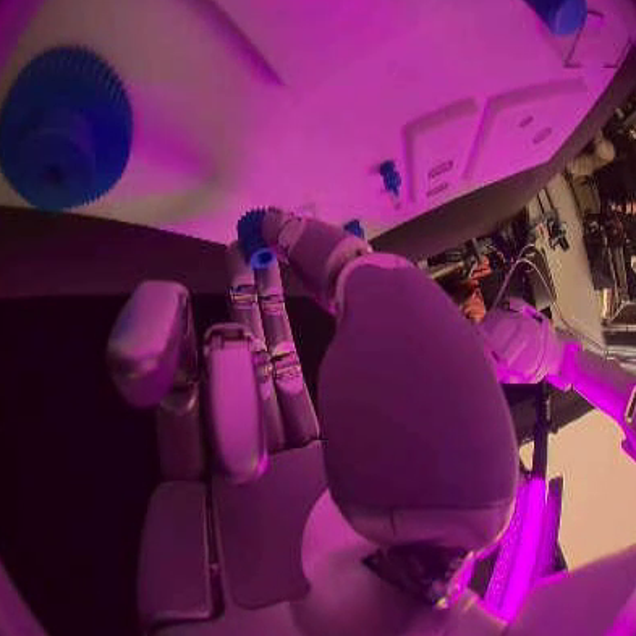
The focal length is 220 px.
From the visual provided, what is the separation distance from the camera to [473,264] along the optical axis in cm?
129.1

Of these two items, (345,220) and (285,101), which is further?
(345,220)

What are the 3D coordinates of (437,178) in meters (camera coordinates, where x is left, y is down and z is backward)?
(-0.111, -0.104, -0.169)

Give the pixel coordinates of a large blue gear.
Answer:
(62, 128)

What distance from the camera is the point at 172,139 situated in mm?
75

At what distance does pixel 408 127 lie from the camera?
0.115 metres

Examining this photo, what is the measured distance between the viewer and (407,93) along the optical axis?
0.089m

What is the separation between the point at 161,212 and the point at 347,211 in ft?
0.528

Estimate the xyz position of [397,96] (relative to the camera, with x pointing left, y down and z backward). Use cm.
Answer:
(-4.2, -9.7, -9.1)

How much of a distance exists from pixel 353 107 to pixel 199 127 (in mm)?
78

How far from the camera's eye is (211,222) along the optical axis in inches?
5.70

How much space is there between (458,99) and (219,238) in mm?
194

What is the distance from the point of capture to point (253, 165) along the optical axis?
113mm

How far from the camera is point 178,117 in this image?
0.067 meters

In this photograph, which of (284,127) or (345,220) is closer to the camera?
(284,127)

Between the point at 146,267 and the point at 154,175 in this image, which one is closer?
the point at 154,175

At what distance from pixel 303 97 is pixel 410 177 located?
0.408 feet

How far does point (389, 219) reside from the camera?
0.831 feet
